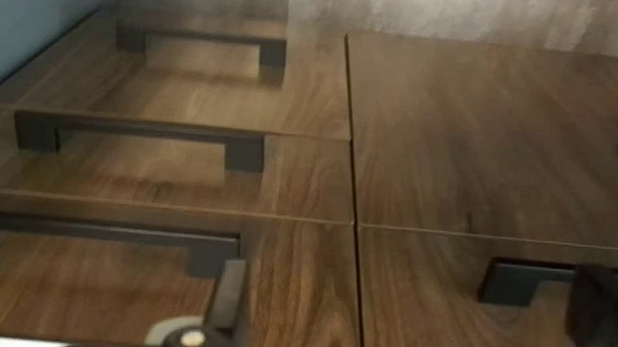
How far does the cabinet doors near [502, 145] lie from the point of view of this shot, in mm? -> Roughly 640 mm
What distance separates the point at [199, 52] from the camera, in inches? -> Roughly 32.6 in
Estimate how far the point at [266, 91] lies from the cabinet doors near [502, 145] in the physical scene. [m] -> Roughly 0.279 m
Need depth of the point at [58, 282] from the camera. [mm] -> Roughly 390 mm
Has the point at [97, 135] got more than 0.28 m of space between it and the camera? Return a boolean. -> True
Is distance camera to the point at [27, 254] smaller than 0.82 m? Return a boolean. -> True
